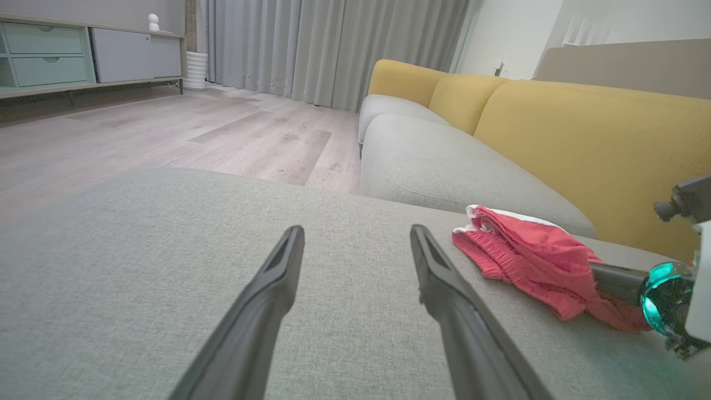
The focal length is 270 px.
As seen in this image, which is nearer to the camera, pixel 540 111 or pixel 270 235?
pixel 270 235

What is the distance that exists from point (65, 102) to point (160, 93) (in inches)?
32.08

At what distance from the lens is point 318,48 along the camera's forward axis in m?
3.287

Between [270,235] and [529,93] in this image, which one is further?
[529,93]

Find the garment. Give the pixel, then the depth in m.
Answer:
(527, 250), 0.266 m

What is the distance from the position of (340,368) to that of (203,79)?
11.289 feet

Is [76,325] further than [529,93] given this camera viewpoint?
No

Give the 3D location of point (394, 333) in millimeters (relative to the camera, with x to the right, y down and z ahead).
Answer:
(30, 92, 208)

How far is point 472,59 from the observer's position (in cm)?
269.6

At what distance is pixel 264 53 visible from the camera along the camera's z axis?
3336mm

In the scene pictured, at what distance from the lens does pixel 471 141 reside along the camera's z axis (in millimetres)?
1187

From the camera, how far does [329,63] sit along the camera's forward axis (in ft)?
11.020

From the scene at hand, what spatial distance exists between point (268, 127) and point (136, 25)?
1.498 meters

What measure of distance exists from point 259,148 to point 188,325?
1592 mm

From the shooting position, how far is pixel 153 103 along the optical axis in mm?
2074

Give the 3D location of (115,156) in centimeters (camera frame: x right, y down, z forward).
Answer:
(-108.5, -25.4, 118.6)

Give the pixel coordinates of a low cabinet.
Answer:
(56, 56)

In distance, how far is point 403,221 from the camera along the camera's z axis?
0.373 meters

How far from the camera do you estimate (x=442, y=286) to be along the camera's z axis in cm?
8.0
